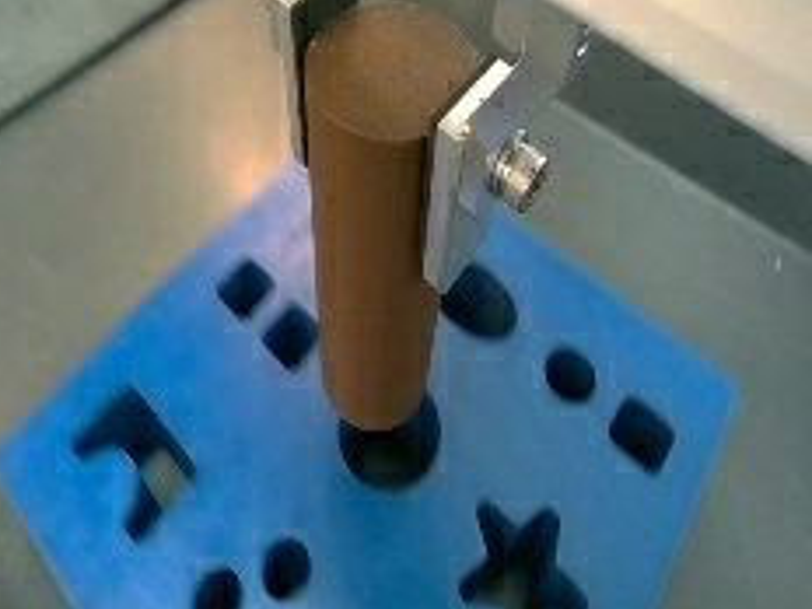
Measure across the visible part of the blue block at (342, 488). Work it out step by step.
Actual size ≈ 24.8 cm
Opposite edges: (68, 382), (652, 608)
Apparent size = sqrt((652 - 68)^2 + (608 - 382)^2) = 626 px
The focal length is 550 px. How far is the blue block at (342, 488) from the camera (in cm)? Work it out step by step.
Depth = focal length * actual size / apparent size = 550 * 24.8 / 626 = 21.8 cm
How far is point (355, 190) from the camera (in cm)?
12.4
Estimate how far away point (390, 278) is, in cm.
13.9
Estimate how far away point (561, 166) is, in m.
0.375
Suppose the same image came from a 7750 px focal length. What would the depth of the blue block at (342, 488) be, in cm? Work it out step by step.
Depth = focal length * actual size / apparent size = 7750 * 24.8 / 626 = 307.0 cm
